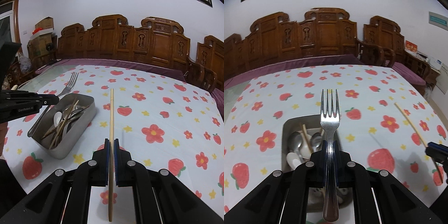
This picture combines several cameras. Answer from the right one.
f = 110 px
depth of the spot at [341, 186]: 6 centimetres
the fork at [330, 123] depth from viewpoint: 14 centimetres
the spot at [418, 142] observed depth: 26 centimetres
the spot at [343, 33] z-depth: 101 centimetres
